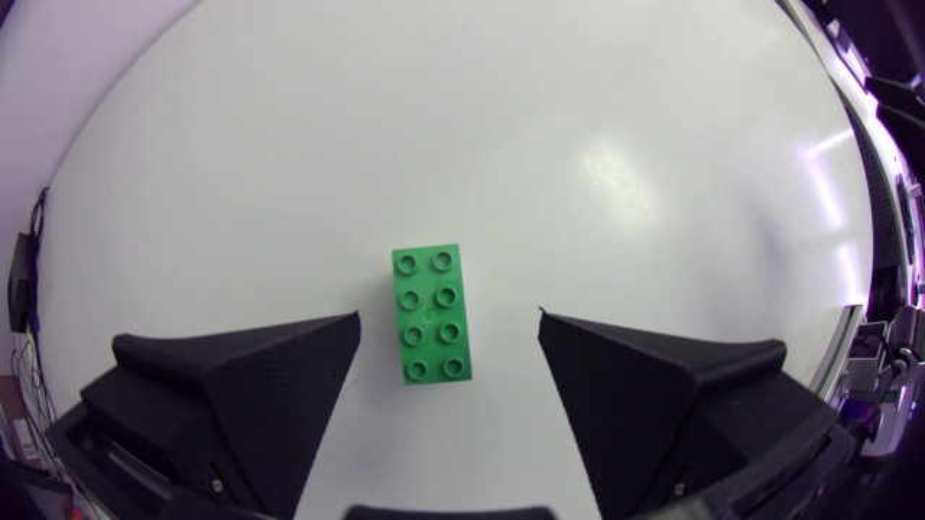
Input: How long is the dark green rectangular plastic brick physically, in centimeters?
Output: approximately 6.2 centimeters
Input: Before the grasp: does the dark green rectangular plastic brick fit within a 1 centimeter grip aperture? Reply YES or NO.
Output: NO
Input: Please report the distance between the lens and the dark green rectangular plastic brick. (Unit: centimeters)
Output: approximately 14.7 centimeters
